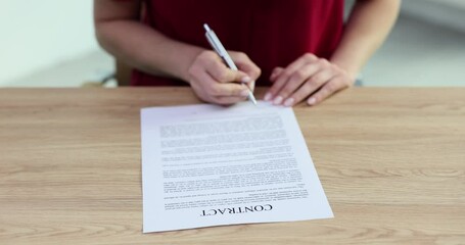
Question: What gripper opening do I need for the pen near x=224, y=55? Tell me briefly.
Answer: About 1.1 cm, judging by the image.

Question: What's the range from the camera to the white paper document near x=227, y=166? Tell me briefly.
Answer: Around 109.6 cm.

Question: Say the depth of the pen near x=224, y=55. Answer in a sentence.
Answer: I'd estimate 122.6 cm.

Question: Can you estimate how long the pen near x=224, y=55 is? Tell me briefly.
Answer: Roughly 12.8 cm.

